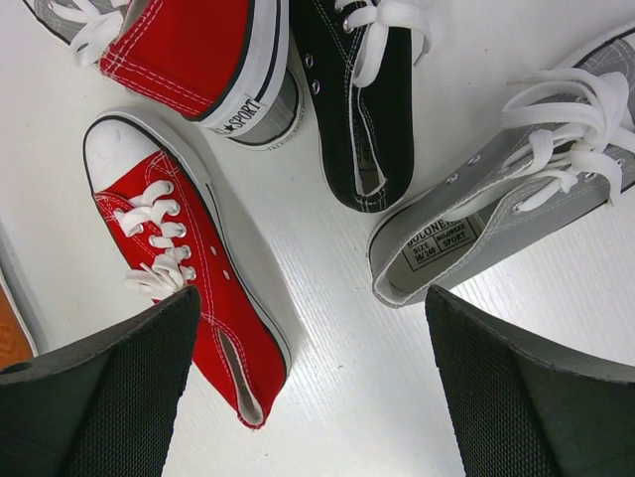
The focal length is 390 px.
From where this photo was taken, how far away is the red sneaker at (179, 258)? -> 270 millimetres
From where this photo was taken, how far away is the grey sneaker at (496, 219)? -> 216 millimetres
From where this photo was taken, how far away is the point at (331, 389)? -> 320 millimetres
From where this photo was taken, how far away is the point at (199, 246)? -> 266 millimetres
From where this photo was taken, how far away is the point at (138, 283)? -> 298 millimetres
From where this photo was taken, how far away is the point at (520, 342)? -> 89 millimetres
